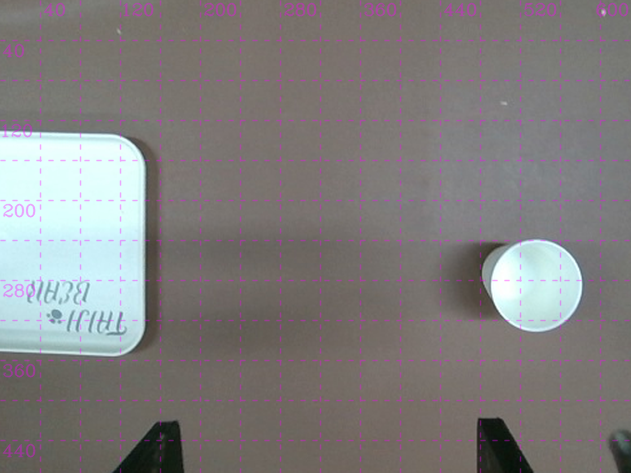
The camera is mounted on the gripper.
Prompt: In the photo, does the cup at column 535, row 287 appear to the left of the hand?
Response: no

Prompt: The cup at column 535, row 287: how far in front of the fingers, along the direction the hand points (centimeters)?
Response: 32 cm

